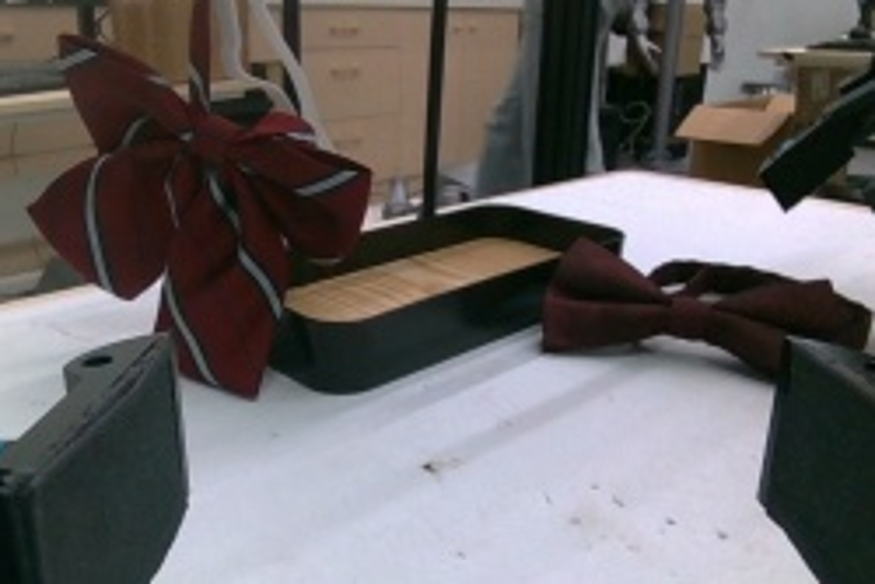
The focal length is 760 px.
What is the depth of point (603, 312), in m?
0.325
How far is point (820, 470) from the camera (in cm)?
9.0
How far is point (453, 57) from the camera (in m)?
3.270
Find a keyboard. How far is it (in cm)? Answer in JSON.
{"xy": [15, 82], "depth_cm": 143.0}
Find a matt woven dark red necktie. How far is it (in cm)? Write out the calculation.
Pixel: (729, 305)
Edges: (548, 295), (869, 326)
Apparent size = √((869 − 548)² + (326 − 295)²) = 322 px
Actual size ≈ 13.5 cm
Depth = focal length × actual size / apparent size = 760 × 13.5 / 322 = 31.9 cm
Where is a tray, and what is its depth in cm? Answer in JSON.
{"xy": [418, 264], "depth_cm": 41.5}
